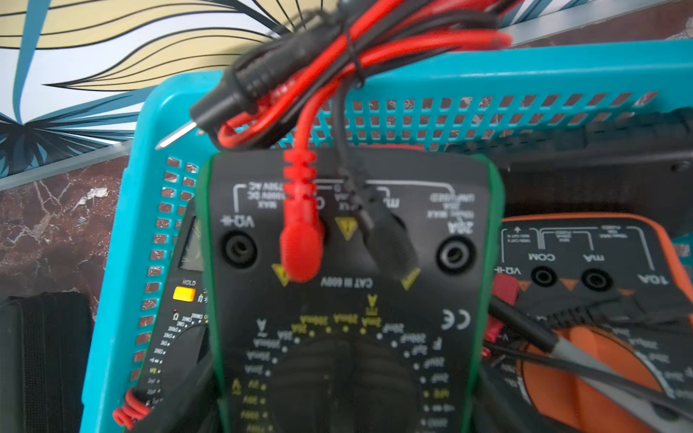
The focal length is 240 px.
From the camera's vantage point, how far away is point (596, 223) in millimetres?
130

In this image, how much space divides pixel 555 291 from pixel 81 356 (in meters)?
0.431

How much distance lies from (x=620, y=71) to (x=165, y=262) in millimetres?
284

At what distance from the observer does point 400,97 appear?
0.145 metres

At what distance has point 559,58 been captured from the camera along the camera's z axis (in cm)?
11.8

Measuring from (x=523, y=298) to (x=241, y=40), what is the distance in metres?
0.282

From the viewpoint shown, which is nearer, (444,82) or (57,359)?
(444,82)

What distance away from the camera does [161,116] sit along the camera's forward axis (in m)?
0.168

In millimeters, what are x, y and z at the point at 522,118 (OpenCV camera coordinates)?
(110, -53, 146)

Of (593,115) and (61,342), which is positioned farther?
(61,342)

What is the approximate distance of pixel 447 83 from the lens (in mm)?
132

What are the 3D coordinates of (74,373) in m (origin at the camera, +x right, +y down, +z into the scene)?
(-0.281, 0.158, 0.256)

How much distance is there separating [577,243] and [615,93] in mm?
74

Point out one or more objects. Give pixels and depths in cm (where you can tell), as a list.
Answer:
- black multimeter (177, 330): 14.7 cm
- green-edged multimeter (348, 299)
- orange multimeter (592, 280): 12.0 cm
- black plug (389, 248)
- red plug (303, 248)

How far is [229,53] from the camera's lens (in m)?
0.232

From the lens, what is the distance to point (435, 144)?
0.178 meters

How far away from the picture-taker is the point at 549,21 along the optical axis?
23.3cm

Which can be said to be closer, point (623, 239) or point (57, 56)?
point (623, 239)
